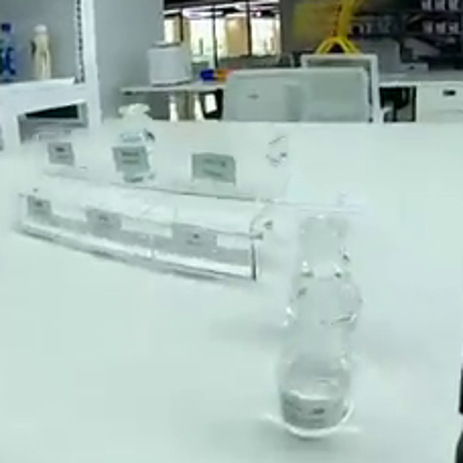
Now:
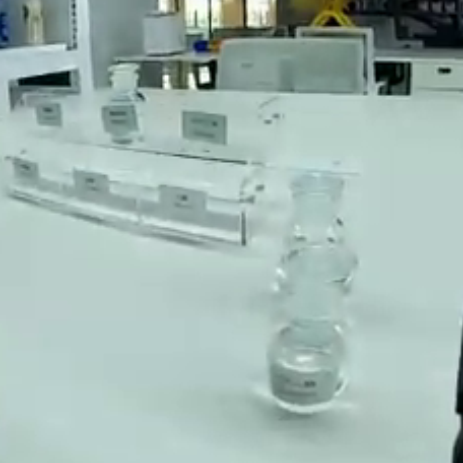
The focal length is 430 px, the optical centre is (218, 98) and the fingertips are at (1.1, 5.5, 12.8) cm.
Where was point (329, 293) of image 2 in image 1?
[336, 329]
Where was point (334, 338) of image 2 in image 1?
[340, 371]
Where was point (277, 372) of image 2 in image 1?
[287, 400]
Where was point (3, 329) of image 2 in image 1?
[12, 366]
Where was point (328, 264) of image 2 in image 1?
[335, 301]
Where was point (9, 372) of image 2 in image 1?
[18, 407]
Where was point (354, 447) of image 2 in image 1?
out of view
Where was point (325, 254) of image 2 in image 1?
[333, 291]
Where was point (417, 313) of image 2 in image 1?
[421, 342]
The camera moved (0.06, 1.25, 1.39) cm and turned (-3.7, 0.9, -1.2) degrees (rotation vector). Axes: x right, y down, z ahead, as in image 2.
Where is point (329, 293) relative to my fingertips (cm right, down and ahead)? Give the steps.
Match in image 1: (336, 329)
Lens distortion: too large to triangulate
Depth by eye ≈ 16.9 cm
Right of the camera ≈ 4.9 cm
Down from the camera ≈ 8.5 cm
Offset = (right, down, depth) - fingertips = (4.9, 8.5, 16.9) - (1.1, 5.5, 12.8) = (3.8, 3.0, 4.1) cm
Between the fingers? no
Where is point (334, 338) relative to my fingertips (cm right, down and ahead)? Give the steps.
Match in image 1: (340, 371)
Lens distortion: too large to triangulate
Depth by eye ≈ 17.7 cm
Right of the camera ≈ 5.5 cm
Down from the camera ≈ 11.4 cm
Offset = (right, down, depth) - fingertips = (5.5, 11.4, 17.7) - (1.1, 5.5, 12.8) = (4.4, 5.9, 4.9) cm
Between the fingers? no
